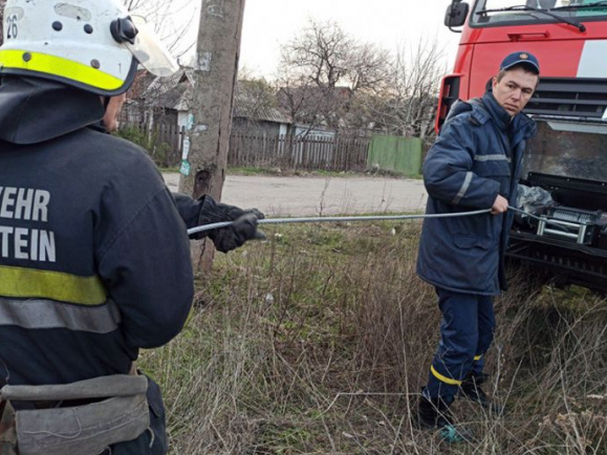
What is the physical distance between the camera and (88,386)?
125cm

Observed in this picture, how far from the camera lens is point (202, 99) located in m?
3.94

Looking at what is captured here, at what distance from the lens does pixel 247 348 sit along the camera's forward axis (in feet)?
10.2

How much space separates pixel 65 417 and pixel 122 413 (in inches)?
5.4

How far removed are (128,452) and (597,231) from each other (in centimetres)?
284

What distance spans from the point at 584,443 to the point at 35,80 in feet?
7.77

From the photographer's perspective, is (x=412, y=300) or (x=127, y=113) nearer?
(x=412, y=300)

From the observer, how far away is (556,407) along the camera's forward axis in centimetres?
269

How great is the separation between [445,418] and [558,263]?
135cm

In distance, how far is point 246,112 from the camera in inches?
907

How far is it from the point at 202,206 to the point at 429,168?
1293 mm

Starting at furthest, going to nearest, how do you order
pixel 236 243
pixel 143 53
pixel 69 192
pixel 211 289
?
pixel 211 289 > pixel 236 243 > pixel 143 53 > pixel 69 192

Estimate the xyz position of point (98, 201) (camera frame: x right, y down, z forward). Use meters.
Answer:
(-0.45, -0.06, 1.15)

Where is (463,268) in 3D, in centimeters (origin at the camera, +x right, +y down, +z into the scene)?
(81, 21, 265)

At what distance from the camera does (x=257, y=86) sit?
23.4 m

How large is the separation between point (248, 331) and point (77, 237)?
7.11ft

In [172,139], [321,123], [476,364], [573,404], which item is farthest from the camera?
[321,123]

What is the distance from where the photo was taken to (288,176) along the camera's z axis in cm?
1594

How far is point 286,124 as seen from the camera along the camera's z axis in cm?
2831

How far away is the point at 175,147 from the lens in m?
15.5

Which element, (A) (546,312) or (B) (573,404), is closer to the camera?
(B) (573,404)

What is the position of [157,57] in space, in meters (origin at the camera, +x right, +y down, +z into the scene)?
(-0.43, -0.51, 1.55)

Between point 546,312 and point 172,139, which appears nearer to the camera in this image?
point 546,312
